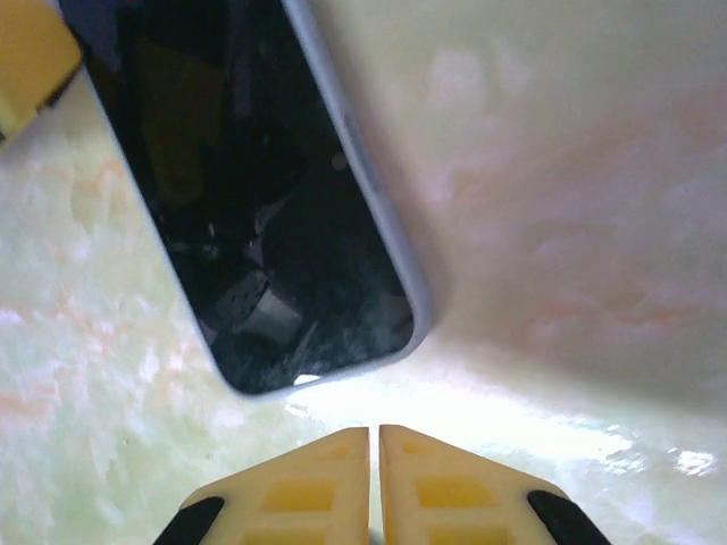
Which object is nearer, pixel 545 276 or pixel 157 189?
pixel 545 276

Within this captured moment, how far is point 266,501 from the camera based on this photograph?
66 millimetres

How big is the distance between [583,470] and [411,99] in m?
0.105

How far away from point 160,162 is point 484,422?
4.80 inches

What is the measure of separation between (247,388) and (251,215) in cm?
5.5

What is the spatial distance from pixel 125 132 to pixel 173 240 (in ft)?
0.122

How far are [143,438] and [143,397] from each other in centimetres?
1.8

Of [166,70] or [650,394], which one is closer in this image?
[650,394]

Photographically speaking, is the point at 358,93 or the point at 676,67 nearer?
the point at 676,67

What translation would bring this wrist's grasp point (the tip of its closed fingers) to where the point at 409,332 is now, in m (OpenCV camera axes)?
(0.009, -0.021, 0.023)

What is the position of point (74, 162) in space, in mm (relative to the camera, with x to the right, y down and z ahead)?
(-109, -41, 163)

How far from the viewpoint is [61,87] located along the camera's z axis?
0.396 feet

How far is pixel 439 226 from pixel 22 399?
0.210 metres

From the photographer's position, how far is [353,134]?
116 millimetres

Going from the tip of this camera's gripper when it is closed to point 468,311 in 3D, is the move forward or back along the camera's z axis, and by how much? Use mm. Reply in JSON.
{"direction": "forward", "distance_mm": 24}

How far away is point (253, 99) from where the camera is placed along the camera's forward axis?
118 millimetres

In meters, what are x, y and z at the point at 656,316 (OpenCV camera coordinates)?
(0.067, 0.010, 0.101)

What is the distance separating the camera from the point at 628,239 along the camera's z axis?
10.0cm

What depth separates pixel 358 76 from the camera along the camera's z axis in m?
0.118

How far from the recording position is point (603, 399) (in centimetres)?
10.8

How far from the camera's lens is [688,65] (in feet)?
0.299

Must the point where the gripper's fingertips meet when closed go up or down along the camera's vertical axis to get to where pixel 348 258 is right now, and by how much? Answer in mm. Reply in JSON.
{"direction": "up", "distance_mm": 40}

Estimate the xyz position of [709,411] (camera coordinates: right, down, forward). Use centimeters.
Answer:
(7.8, 3.2, 10.0)

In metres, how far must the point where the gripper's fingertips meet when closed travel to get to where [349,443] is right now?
0.013

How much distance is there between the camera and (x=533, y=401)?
0.376 feet
